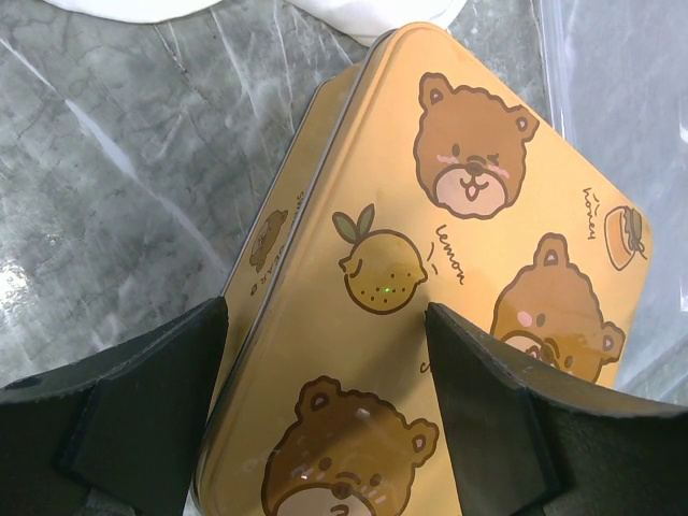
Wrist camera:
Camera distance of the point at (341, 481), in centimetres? It's roughly 13.9 cm from the lens.
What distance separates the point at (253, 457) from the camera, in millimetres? I'd say 125 mm.
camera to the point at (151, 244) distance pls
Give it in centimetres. Approximately 16.3 cm.
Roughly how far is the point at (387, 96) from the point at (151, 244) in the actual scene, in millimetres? Somewhere around 105 mm.
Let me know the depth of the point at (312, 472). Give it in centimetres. Its depth is about 13.4 cm.
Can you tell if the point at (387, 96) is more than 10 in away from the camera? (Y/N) N.
